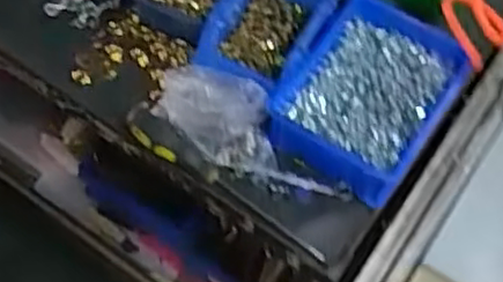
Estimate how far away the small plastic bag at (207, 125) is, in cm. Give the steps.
Edge pixels: (153, 109), (266, 109)
True size ≈ 12.0 cm
Size in pixels = 266 - 153 = 113 px
Focal length ≈ 750 px
Depth = focal length * true size / size in pixels = 750 * 12.0 / 113 = 79.6 cm
